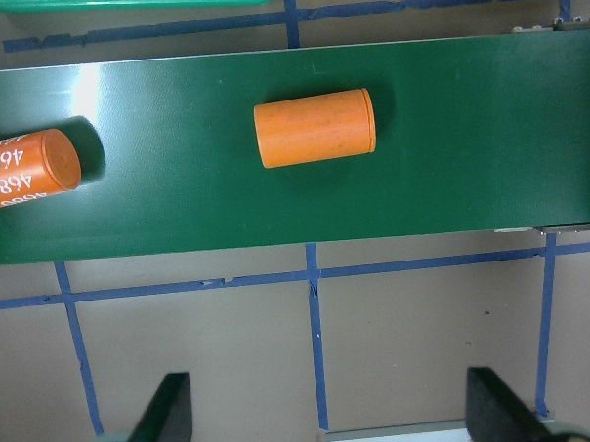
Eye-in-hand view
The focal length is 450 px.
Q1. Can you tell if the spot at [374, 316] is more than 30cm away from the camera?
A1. yes

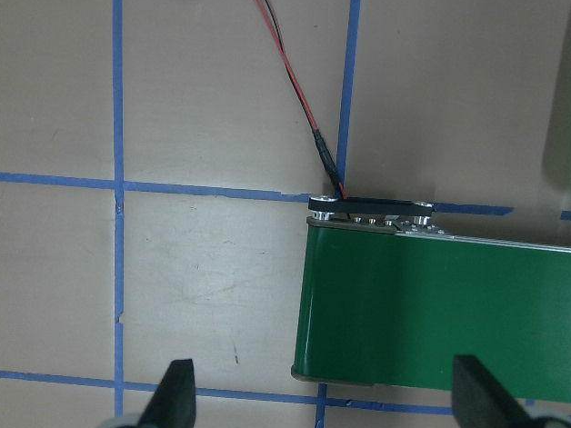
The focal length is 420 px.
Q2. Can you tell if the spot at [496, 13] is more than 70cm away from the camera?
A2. no

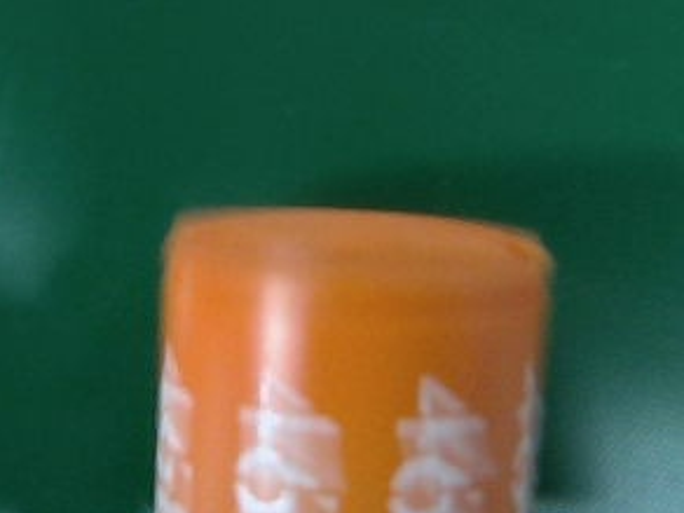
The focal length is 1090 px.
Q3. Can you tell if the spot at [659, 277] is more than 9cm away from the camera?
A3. yes

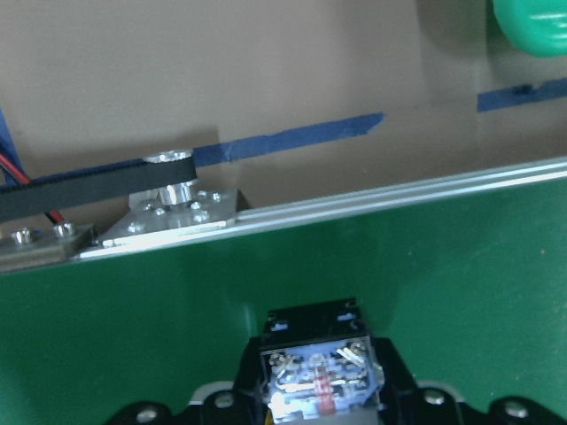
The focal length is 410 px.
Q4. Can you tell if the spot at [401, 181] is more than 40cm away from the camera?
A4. no

